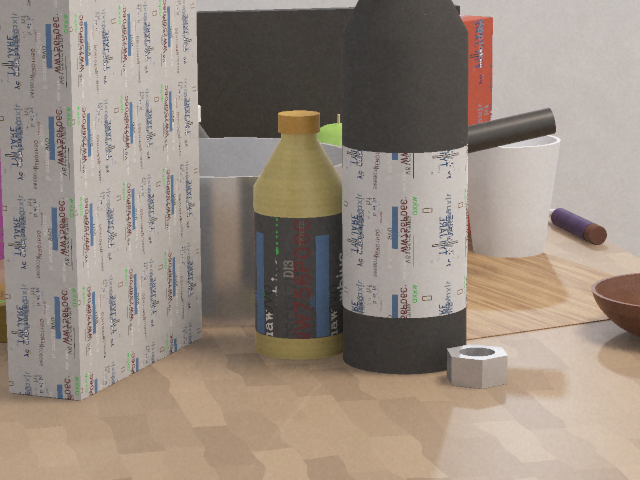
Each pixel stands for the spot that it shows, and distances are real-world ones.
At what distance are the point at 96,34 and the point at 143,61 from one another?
0.071m

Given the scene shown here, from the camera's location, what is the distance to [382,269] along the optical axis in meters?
1.447

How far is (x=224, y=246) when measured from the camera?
158.6 cm

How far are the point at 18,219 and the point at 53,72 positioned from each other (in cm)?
10.3

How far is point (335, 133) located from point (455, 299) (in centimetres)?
73.2

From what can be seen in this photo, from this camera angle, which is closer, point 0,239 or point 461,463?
point 461,463

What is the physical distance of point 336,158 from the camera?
5.638 ft

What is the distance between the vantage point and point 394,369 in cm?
145.8

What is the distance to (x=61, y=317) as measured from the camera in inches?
54.83

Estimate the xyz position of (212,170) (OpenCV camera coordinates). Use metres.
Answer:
(-0.090, -0.058, 1.770)

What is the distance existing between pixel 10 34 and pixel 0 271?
0.470m

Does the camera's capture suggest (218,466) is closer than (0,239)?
Yes

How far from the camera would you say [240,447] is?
1.295 m

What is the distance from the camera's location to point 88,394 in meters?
1.408

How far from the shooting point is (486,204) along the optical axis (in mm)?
1832

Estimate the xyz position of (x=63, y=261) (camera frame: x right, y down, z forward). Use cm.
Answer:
(-16.9, 1.4, 138.4)
